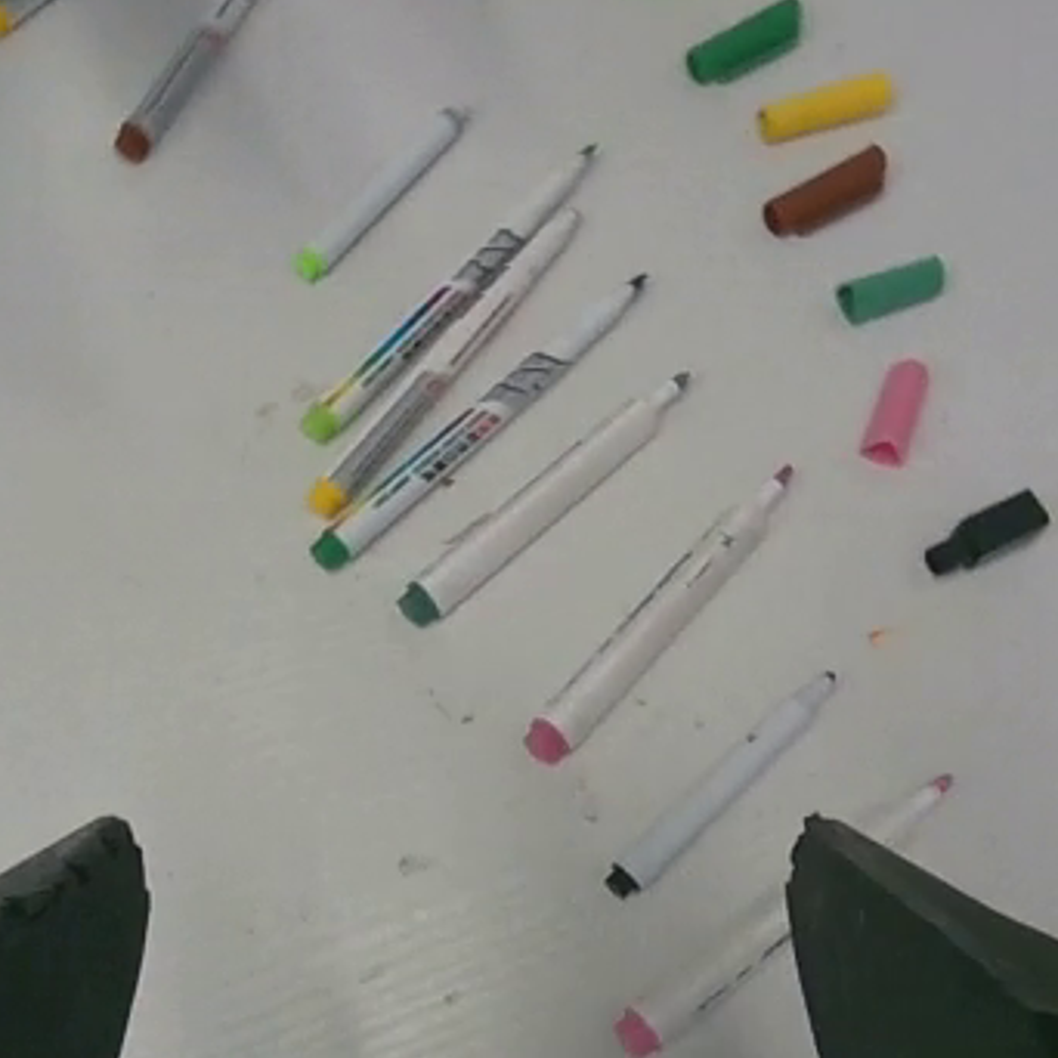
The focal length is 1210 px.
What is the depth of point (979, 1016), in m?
0.10
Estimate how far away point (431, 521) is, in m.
0.35
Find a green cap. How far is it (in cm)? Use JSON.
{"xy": [756, 41], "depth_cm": 39.1}
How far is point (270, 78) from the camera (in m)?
0.40
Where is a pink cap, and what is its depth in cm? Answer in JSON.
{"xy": [898, 406], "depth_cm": 34.8}
